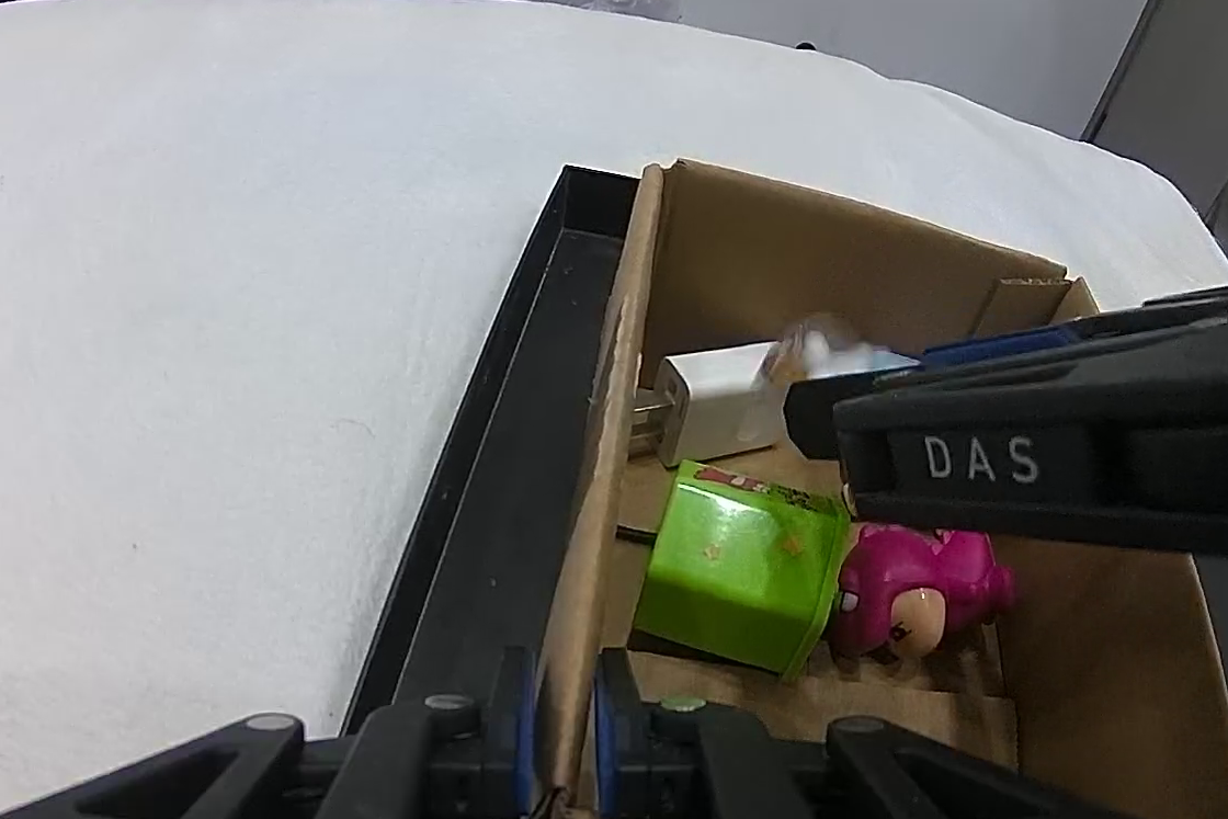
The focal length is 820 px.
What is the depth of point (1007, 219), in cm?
40.7
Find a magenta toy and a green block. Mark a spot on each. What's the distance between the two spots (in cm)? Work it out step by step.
Magenta toy: pixel (924, 602), depth ~ 19.8 cm
Green block: pixel (732, 575), depth ~ 18.1 cm
Difference in the image plane ~ 5.7 cm
Depth difference = 19.8 - 18.1 = 1.7 cm
Distance = sqrt(difference in the image plane**2 + depth difference**2) = sqrt(5.7**2 + 1.7**2) = 5.9 cm
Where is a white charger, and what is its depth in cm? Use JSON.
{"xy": [711, 405], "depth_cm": 22.3}
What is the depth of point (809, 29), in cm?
124.0
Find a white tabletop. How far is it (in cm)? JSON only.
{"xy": [82, 344], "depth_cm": 26.4}
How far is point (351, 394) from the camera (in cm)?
26.5
